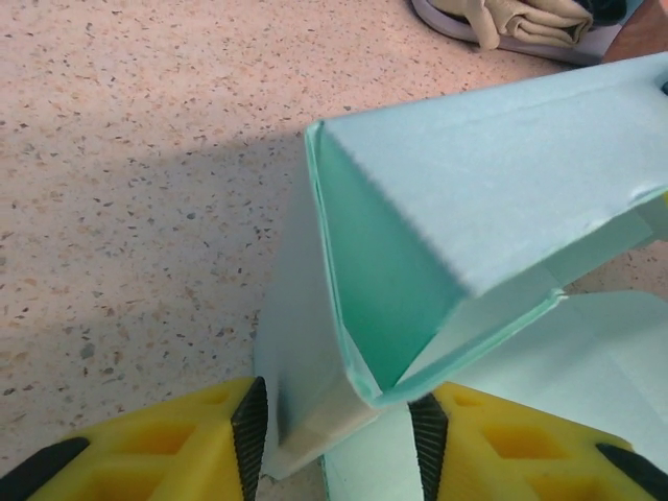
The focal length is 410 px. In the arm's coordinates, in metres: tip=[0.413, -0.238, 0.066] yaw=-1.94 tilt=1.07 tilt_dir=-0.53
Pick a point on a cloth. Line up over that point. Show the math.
Cloth: at (557, 23)
Where the gripper would land: (339, 399)
Gap right in the picture ~ 0.158 m
Gap up in the picture ~ 0.264 m
Picture right, in the arm's axes = (cos(yaw), sin(yaw)) = (cos(-1.94), sin(-1.94)) = (-0.361, -0.933)
Picture up, in the arm's axes = (-sin(yaw), cos(yaw)) = (0.933, -0.361)
Move = gap right * picture right + gap up * picture up = 0.158 * (-0.361, -0.933) + 0.264 * (0.933, -0.361) = (0.189, -0.243) m
Goal = tip + move = (0.413, -0.238) + (0.189, -0.243) = (0.602, -0.481) m
Distance to move = sqrt(0.189**2 + (-0.243)**2) = 0.308 m
Lined up to begin with (within 0.02 m)? 0.308 >= 0.02, so no
